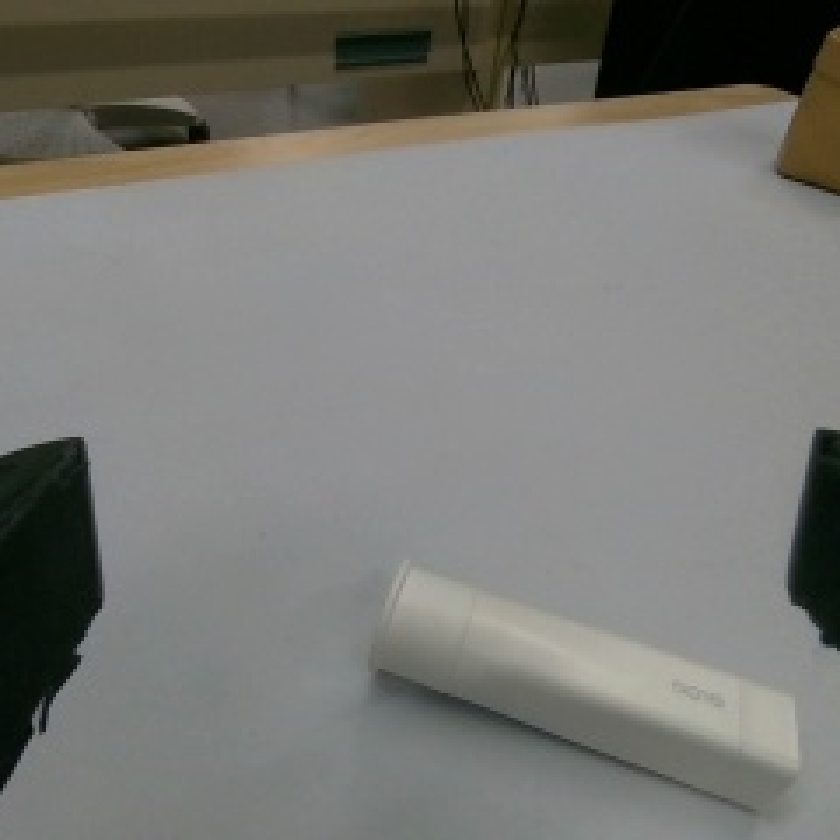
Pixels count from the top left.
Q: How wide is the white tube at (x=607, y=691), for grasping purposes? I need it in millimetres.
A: approximately 24 millimetres
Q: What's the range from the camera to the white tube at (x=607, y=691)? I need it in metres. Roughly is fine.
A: approximately 0.16 metres
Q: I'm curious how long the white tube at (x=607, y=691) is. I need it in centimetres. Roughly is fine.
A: approximately 9 centimetres
